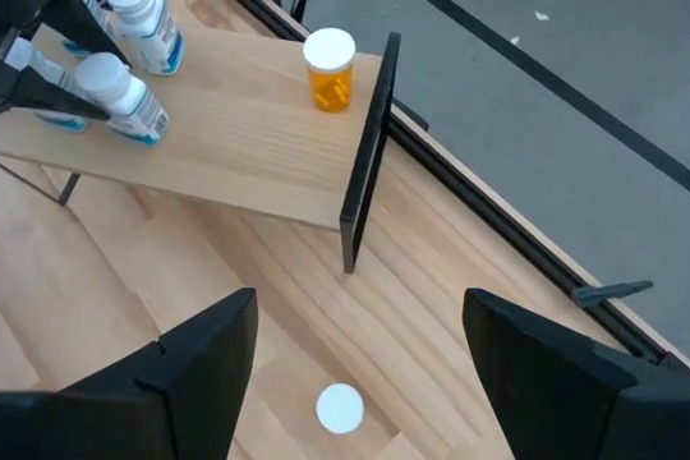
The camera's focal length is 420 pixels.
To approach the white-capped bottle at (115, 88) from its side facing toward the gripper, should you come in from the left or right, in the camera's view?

Right

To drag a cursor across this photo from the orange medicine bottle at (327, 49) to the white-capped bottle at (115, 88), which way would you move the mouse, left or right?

Left

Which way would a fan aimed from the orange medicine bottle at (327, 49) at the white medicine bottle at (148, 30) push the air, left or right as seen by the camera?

Left

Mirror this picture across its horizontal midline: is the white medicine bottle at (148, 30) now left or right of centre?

Left

